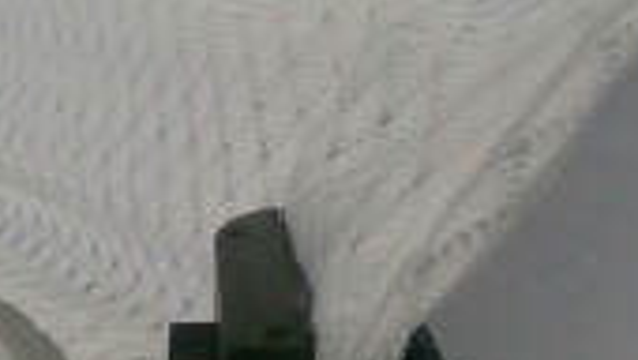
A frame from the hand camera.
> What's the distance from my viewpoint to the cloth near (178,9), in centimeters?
Close to 16.9 cm.
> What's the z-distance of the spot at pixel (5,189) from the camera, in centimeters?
Looks like 17.8 cm.
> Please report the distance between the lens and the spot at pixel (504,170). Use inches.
3.9 in or so.
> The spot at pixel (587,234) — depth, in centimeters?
12.2 cm.
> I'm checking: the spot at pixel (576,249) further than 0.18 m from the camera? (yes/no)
no
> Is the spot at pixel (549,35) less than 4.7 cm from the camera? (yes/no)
no
